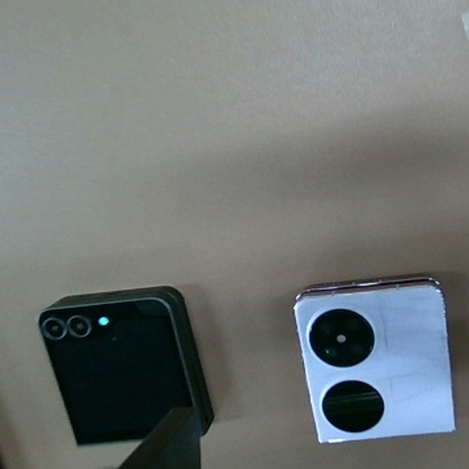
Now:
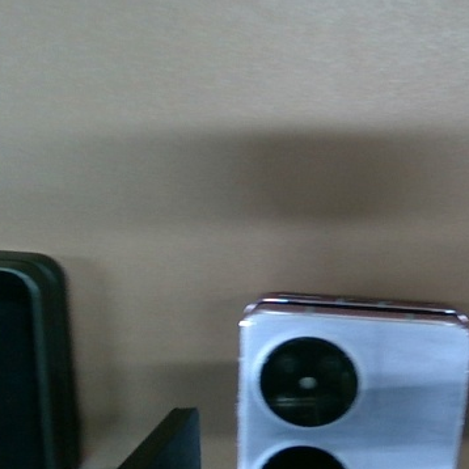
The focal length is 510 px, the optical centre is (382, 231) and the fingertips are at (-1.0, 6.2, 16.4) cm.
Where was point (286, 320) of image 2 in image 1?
[320, 301]
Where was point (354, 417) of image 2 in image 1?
[375, 356]
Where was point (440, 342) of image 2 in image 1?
[421, 299]
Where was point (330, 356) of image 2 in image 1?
[352, 319]
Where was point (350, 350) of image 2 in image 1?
[362, 314]
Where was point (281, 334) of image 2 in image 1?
[318, 310]
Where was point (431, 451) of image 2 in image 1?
[432, 372]
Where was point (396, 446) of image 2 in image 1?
[407, 372]
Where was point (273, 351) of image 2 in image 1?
[315, 322]
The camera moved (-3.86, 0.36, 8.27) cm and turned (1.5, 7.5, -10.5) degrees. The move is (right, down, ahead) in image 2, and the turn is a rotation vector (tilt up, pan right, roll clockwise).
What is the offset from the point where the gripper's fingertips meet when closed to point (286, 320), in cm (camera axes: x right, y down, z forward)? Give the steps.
Match in image 1: (320, 301)
Lens distortion: small
Corrected for the turn = (320, 301) rotated by (-1.5, -7.5, 10.5) degrees = (237, 298)
Shift in x = 237 - 286 = -49 px
Pixels from centre = 237 - 382 = -145 px
Depth = (focal length * move right - pixels from centre * move ahead) / shift = (510 * (-3.86) - (-145) * 8.27) / (-49) = (-1968.6 - (-1199.15)) / (-49) = -769.45 / (-49) = 15.7 cm
Right of the camera = (x - centre x) * depth / focal length = (286 - 382) * 15.7 / 510 = -3.0 cm
Down from the camera = (y - centre y) * depth / focal length = (320 - 231) * 15.7 / 510 = 2.7 cm
From the fingertips = (right, down, depth) - fingertips = (-3.0, 2.7, 15.7) - (-1.0, 6.2, 16.4) = (-2.0, -3.5, -0.7) cm
Between the fingers? no
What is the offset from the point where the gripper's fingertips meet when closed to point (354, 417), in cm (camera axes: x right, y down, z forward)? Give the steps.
Match in image 1: (375, 356)
Lens distortion: small
Corrected for the turn = (375, 356) rotated by (-1.5, -7.5, 10.5) degrees = (283, 362)
Shift in x = 283 - 354 = -71 px
Pixels from centre = 283 - 382 = -99 px
Depth = (focal length * move right - pixels from centre * move ahead) / shift = (510 * (-3.86) - (-99) * 8.27) / (-71) = (-1968.6 - (-818.73)) / (-71) = -1149.87 / (-71) = 16.2 cm
Right of the camera = (x - centre x) * depth / focal length = (354 - 382) * 16.2 / 510 = -0.9 cm
Down from the camera = (y - centre y) * depth / focal length = (417 - 231) * 16.2 / 510 = 5.9 cm
From the fingertips = (right, down, depth) - fingertips = (-0.9, 5.9, 16.2) - (-1.0, 6.2, 16.4) = (0.1, -0.3, -0.2) cm
Between the fingers? yes
